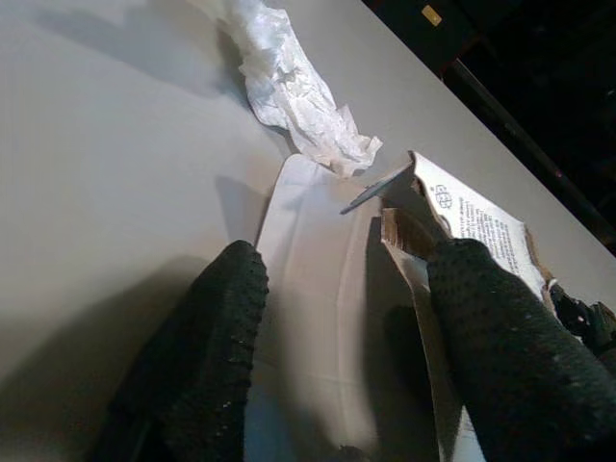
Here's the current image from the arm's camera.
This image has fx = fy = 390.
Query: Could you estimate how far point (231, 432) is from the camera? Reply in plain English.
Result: 6.4cm from the camera.
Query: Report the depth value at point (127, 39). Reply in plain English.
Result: About 13.0cm.
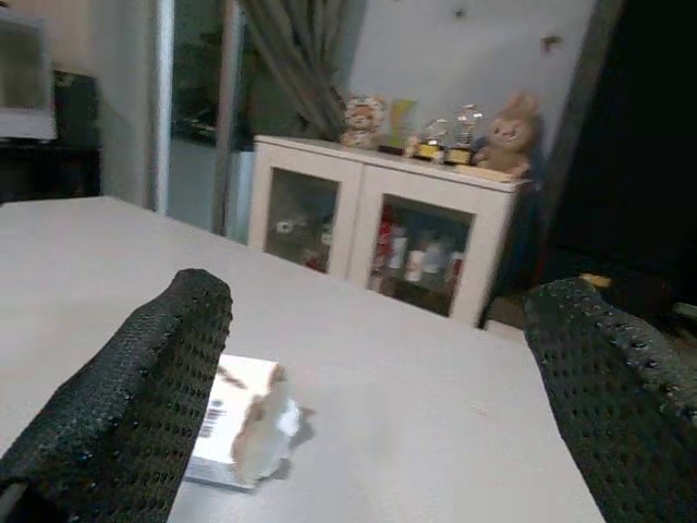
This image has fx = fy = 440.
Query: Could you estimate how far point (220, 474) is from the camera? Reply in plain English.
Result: 29.1cm from the camera.
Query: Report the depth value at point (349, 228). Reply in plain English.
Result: About 119.8cm.
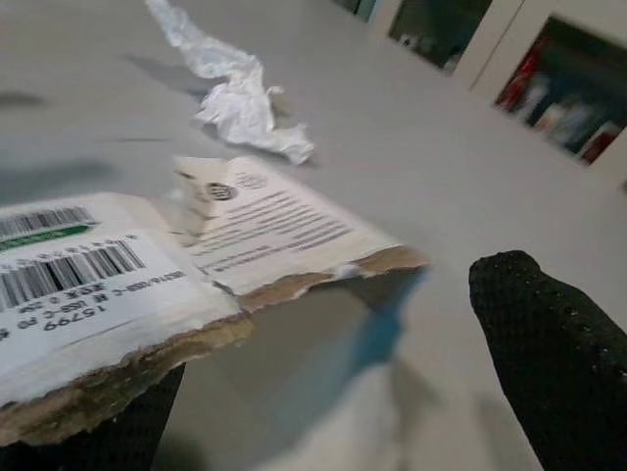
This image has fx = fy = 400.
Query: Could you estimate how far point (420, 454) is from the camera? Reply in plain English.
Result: 11.1cm from the camera.
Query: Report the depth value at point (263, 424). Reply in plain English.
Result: About 10.2cm.
